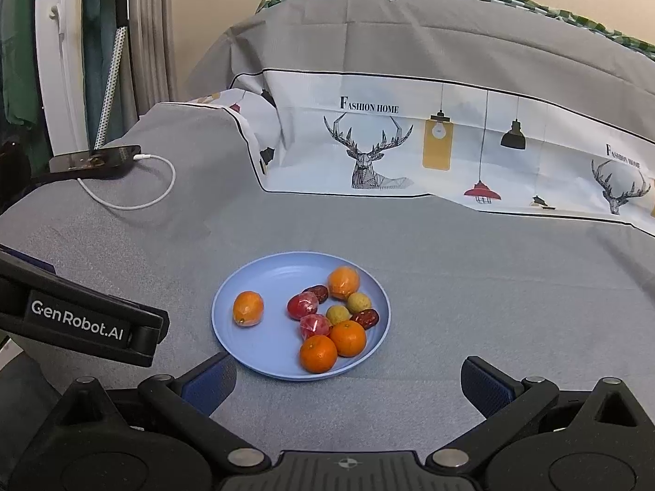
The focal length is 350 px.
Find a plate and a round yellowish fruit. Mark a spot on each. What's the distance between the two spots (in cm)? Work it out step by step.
Plate: at (268, 346), depth ≈ 34.9 cm
Round yellowish fruit: at (338, 313), depth ≈ 37.1 cm
Gap across the image ≈ 7.9 cm
Depth gap = 37.1 − 34.9 = 2.2 cm
Distance = √(gap across the image² + depth gap²) = √(7.9² + 2.2²) = 8.2 cm
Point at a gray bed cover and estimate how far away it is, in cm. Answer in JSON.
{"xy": [573, 302], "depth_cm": 42.9}
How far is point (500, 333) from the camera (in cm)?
38.3
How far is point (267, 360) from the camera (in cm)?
33.5
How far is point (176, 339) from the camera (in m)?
0.324
